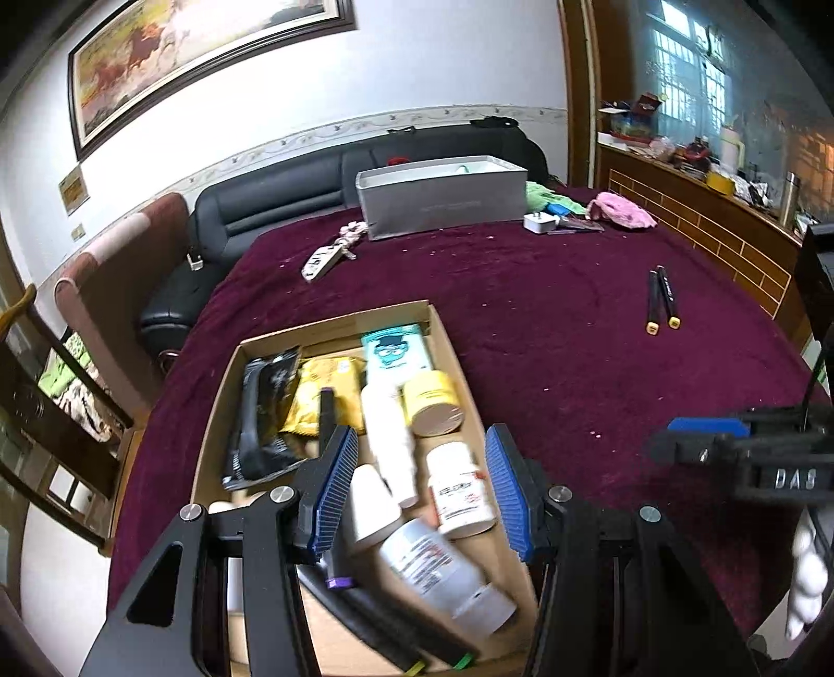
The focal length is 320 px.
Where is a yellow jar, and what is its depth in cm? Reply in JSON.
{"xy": [433, 400], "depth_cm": 21.1}
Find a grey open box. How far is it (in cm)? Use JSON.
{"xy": [443, 203], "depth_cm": 48.6}
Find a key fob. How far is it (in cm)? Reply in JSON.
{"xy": [323, 260], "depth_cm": 44.9}
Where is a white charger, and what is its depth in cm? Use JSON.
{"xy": [537, 224], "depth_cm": 47.1}
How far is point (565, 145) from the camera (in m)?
1.516
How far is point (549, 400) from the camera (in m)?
0.248
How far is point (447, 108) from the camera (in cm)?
132.6
